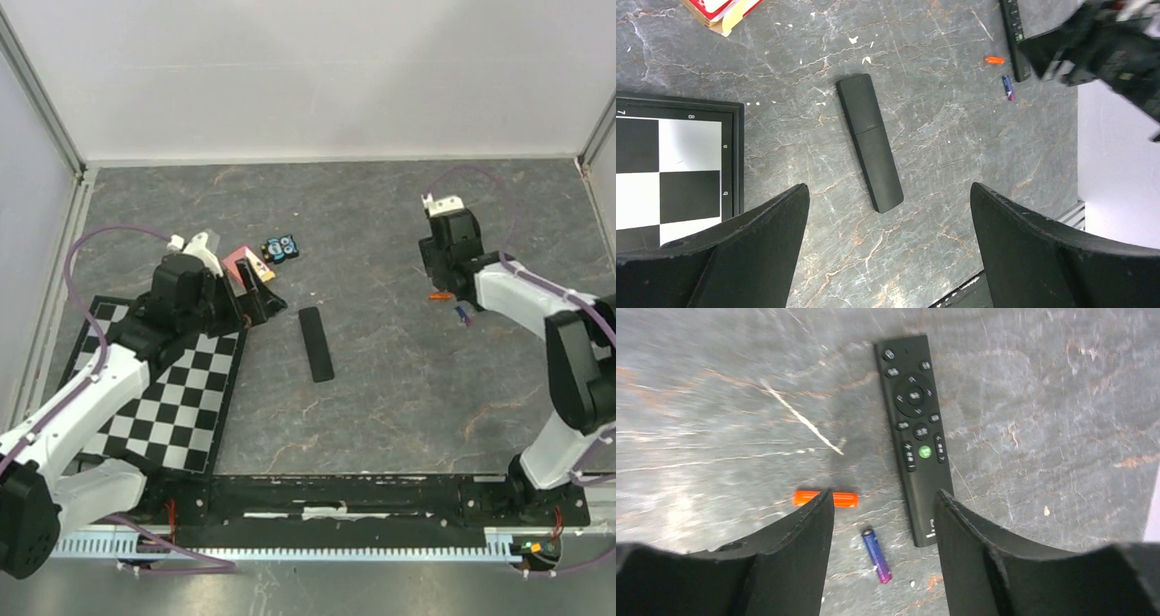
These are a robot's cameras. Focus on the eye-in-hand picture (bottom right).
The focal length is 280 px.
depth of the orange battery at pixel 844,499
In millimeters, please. 190 millimeters
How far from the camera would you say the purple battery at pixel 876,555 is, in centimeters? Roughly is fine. 21 centimeters
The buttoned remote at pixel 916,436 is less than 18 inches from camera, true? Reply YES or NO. YES
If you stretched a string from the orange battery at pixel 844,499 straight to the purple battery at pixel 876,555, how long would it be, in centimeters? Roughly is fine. 5 centimeters
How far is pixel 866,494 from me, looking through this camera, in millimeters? 204 millimeters
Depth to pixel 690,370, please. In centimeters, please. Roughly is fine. 16 centimeters
